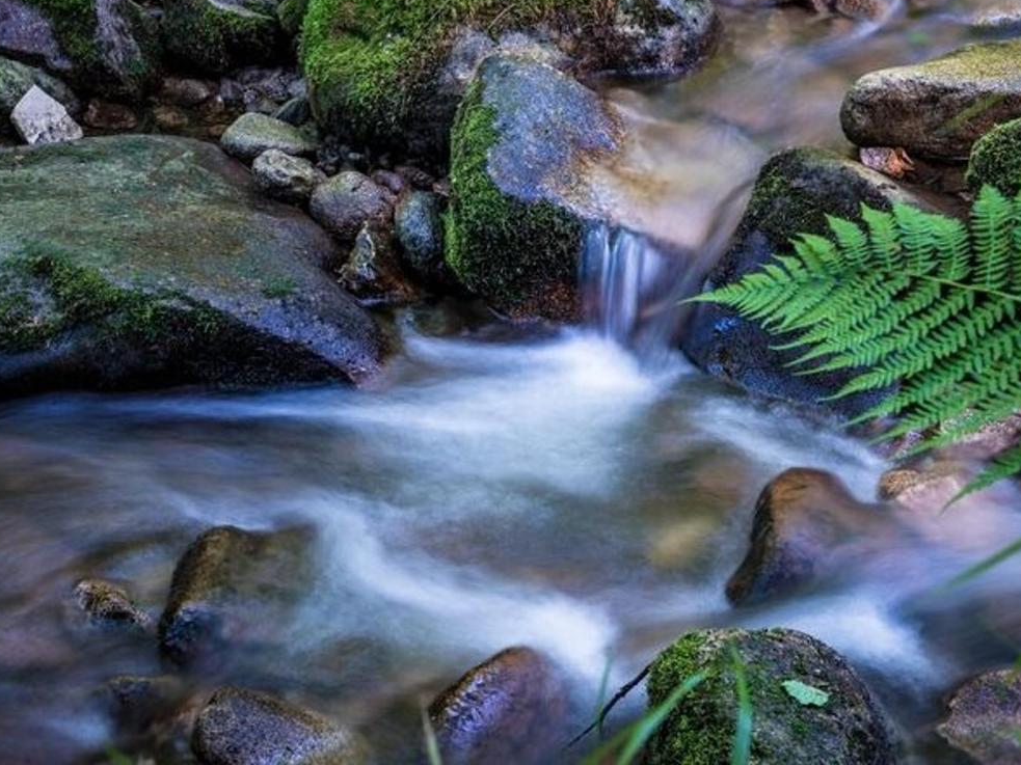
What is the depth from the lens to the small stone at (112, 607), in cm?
350.8
